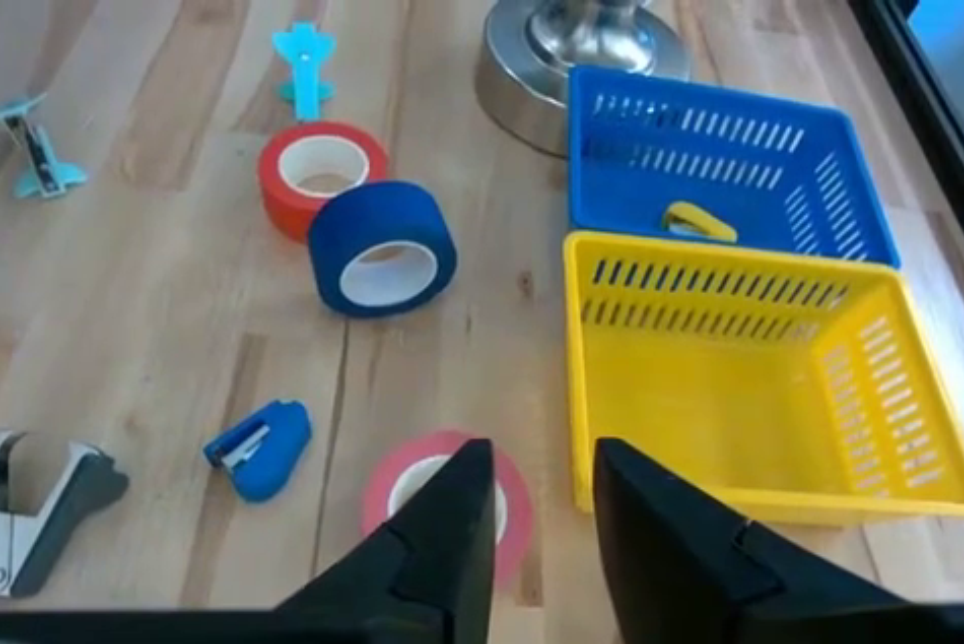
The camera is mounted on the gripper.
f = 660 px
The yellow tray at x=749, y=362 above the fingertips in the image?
Yes.
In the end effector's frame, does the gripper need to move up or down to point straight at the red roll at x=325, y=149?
To aim directly at the red roll at x=325, y=149, the end effector must shift, in its own frame, up.
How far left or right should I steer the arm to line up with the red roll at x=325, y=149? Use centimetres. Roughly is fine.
10 centimetres to the left, approximately.
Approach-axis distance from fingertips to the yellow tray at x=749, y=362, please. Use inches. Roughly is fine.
8 inches along the approach axis.
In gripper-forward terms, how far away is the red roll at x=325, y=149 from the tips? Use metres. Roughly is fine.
0.25 metres along the approach axis.
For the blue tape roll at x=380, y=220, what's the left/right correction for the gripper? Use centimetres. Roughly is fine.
It's 6 centimetres to the left.
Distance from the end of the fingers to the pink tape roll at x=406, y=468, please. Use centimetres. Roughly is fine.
14 centimetres.
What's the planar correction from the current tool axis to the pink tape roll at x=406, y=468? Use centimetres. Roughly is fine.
Go 4 centimetres to the left and 7 centimetres down.
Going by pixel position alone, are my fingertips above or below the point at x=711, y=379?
In the photo, the fingertips are below the point at x=711, y=379.
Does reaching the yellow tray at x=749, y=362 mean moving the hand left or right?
Confirmed: right.
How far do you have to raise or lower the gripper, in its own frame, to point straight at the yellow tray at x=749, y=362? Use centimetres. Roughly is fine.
In the end effector's frame, the vertical correction needed to align with the yellow tray at x=749, y=362 is 6 centimetres down.
